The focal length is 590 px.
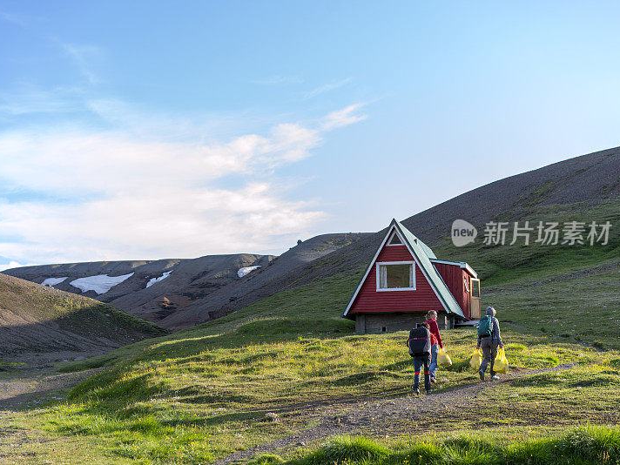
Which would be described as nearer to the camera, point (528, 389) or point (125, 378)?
point (528, 389)

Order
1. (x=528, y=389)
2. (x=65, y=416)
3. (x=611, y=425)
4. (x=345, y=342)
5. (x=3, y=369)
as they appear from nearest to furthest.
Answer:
(x=611, y=425) → (x=528, y=389) → (x=65, y=416) → (x=345, y=342) → (x=3, y=369)

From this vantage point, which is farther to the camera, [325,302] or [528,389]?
[325,302]

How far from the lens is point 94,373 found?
4855 cm

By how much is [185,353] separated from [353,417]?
23907mm

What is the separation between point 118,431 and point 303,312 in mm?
53451

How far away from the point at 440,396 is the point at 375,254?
25.8m

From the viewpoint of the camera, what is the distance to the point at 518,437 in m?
12.7

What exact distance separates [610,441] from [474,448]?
2.58 metres

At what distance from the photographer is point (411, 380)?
22959 mm

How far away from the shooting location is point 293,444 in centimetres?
1439

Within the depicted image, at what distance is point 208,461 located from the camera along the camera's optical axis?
13812 millimetres

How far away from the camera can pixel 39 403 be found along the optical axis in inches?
1258

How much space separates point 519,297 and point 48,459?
53.0 metres

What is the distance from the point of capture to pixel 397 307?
4304 cm

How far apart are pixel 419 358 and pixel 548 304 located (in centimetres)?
3771

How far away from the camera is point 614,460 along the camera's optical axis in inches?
446

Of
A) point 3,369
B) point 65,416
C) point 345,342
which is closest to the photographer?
point 65,416

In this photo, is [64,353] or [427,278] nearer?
[427,278]

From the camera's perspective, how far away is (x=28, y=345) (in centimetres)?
7842

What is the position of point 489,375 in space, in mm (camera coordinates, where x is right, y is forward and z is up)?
(7028, 23064, -5607)

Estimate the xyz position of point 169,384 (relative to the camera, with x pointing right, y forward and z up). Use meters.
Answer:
(-6.17, 25.53, -6.67)

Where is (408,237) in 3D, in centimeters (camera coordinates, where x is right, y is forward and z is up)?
(751, 4472, -38)
